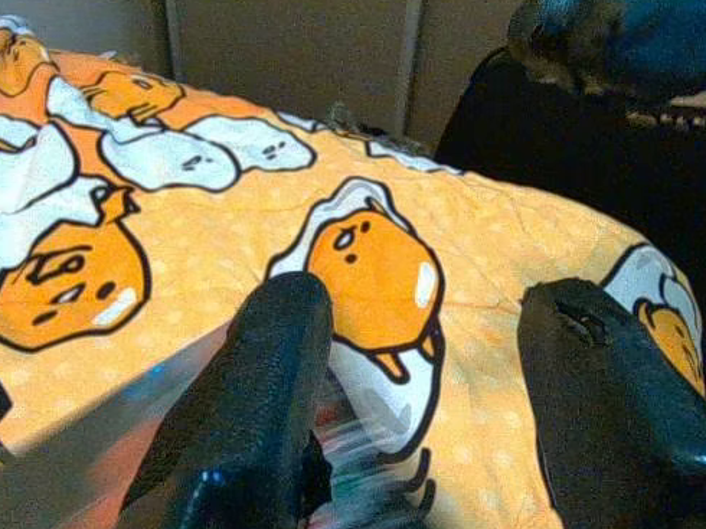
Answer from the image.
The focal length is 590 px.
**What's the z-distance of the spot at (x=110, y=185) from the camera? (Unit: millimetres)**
Roughly 527 mm.

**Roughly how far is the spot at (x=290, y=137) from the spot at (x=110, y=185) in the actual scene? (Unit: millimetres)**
Roughly 189 mm.

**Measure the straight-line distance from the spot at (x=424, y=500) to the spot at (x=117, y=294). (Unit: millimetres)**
Roughly 255 mm.

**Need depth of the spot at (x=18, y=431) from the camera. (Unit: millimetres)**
Roughly 337 mm.

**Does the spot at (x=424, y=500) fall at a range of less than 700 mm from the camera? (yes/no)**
Yes.

